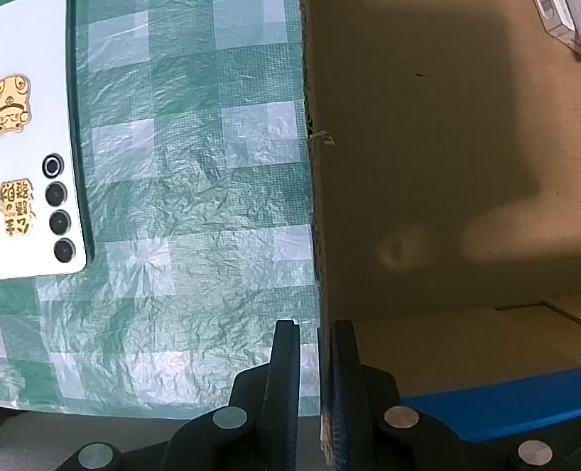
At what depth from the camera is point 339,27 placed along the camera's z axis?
0.20 metres

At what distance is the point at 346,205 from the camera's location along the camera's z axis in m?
0.21

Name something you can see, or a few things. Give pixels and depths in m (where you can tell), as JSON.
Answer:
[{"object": "box wall", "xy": [310, 62]}, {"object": "white phone", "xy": [25, 133], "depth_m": 0.202}, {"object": "green checked cloth", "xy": [182, 96], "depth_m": 0.205}]

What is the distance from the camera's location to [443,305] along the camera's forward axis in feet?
0.70

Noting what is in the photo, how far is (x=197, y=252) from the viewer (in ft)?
0.71

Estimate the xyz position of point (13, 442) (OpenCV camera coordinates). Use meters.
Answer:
(-0.309, 0.234, 0.374)

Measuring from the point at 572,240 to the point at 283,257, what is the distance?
16.3 cm

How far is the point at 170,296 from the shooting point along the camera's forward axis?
0.22 metres

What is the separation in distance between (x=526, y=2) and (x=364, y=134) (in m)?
0.13

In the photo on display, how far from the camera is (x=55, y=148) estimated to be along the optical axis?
204 millimetres

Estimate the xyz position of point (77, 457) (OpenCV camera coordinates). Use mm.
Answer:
(-40, 41, 66)

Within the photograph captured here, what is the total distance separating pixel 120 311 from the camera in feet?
0.72

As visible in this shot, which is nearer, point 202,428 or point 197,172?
point 202,428

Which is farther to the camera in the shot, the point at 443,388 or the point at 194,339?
the point at 194,339

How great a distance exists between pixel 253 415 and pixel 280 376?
0.55 inches

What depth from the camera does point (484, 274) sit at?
212 mm

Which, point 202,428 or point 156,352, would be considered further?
point 156,352

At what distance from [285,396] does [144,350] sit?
15.5 centimetres
